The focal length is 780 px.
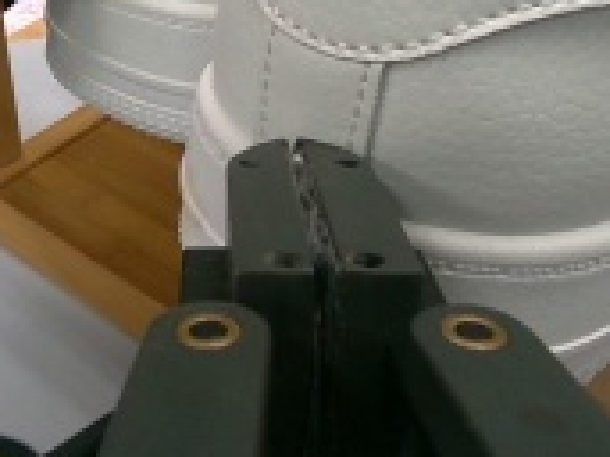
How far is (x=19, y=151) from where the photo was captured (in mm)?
452

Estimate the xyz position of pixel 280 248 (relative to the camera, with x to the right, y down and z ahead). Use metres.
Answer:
(-0.003, 0.002, 0.084)

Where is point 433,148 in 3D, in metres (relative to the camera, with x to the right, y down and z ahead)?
(0.016, -0.011, 0.102)

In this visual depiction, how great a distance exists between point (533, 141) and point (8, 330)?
333 mm

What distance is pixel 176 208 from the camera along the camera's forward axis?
1.454 feet

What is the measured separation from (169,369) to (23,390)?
0.32 metres

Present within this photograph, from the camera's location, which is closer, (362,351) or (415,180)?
(362,351)

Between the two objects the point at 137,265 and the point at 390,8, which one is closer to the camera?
the point at 390,8

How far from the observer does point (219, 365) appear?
0.07 meters

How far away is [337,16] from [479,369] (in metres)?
0.05

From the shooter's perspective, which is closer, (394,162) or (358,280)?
(358,280)

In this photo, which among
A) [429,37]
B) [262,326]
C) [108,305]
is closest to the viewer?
[262,326]

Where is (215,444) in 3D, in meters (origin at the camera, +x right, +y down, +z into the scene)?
(-0.007, 0.016, 0.058)

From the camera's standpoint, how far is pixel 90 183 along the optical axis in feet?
1.48

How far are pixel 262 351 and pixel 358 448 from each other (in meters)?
0.02

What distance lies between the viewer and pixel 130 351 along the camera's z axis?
1.228 ft

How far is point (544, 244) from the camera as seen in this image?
113mm

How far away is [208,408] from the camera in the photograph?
0.201 feet

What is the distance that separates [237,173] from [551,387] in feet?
0.17

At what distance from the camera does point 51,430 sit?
1.121 ft

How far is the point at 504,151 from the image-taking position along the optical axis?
0.10 metres

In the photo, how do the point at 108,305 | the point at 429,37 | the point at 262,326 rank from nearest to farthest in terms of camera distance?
the point at 262,326
the point at 429,37
the point at 108,305
